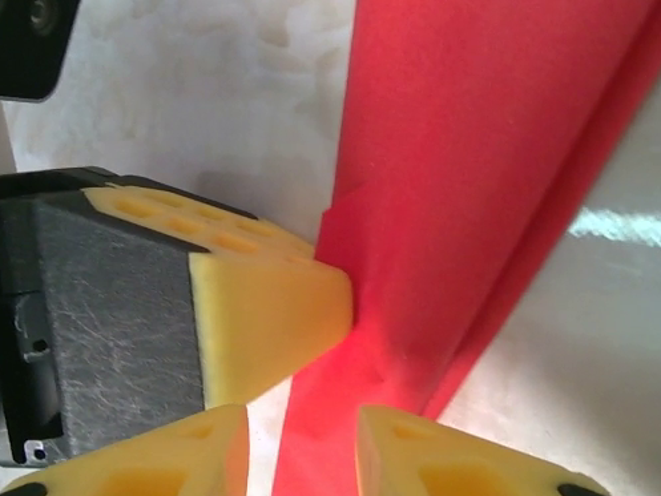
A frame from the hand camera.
- Roughly how far is the point at [178, 466] from the point at [260, 290] in the actual scene?
1) 37 mm 2) 56 mm 3) 84 mm
- 1) 37 mm
- From where this photo was taken, how far away is the point at [395, 266]?
1) 63 mm 2) 421 mm 3) 224 mm 4) 119 mm
- 4) 119 mm
- How far back from the lens is the point at [419, 488]?
1) 65 mm 2) 136 mm
- 1) 65 mm
